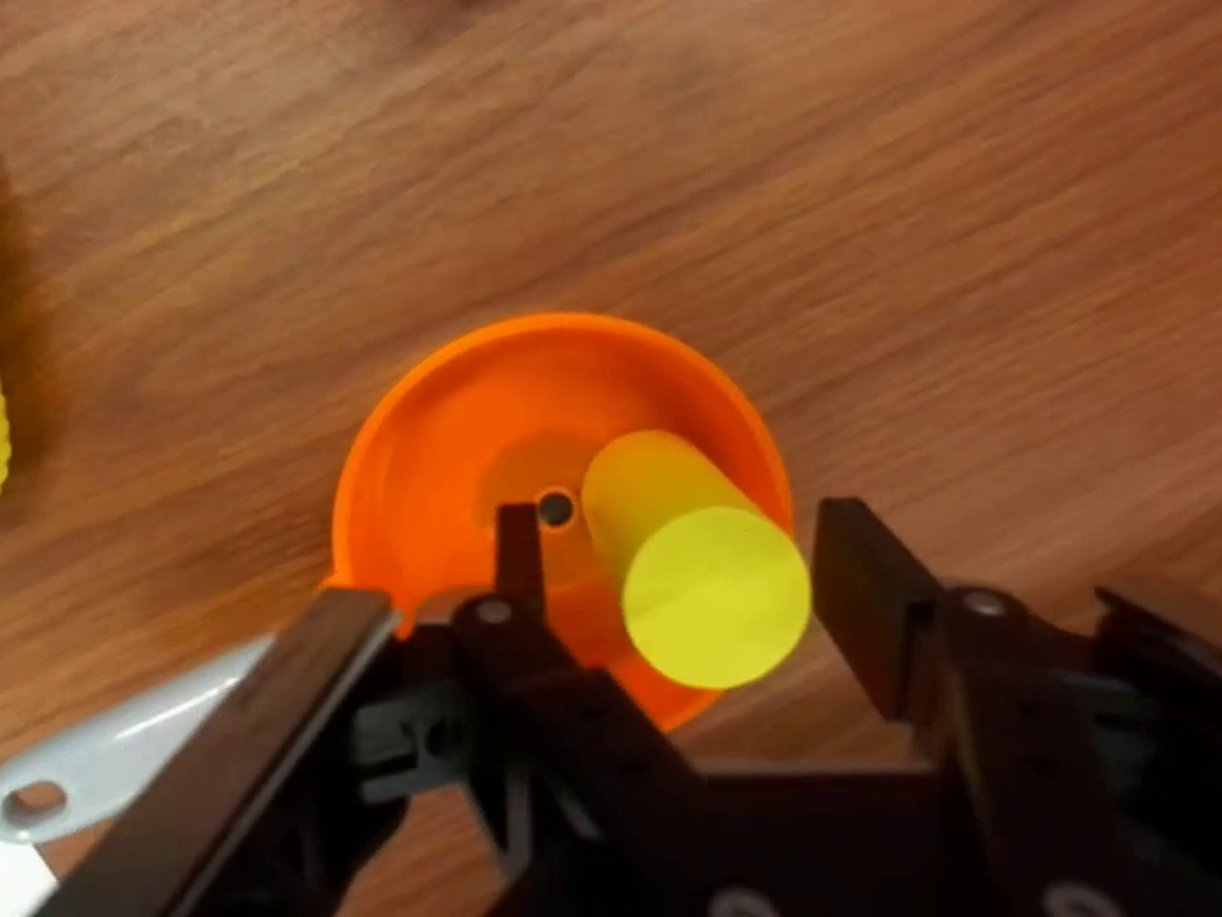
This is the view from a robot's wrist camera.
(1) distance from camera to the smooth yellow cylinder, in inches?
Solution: 5.5 inches
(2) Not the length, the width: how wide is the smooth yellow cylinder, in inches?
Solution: 1.0 inches
